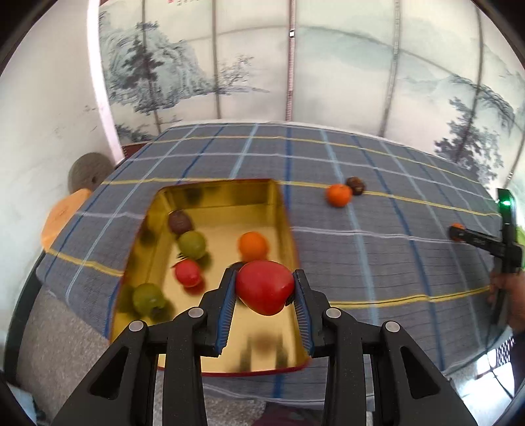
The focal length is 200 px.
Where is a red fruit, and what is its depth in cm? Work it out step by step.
Location: (265, 283)
Endpoints: (239, 270), (287, 299)
Apparent span = sqrt((287 - 239)^2 + (299 - 270)^2) = 56 px
Physical span: about 3.0 cm
Depth = focal length * physical span / apparent span = 200 * 3.0 / 56 = 10.7 cm
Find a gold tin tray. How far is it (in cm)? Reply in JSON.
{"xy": [223, 210], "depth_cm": 30.0}
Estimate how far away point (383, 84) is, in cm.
66.0
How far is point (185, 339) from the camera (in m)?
0.057
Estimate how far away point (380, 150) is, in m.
0.496
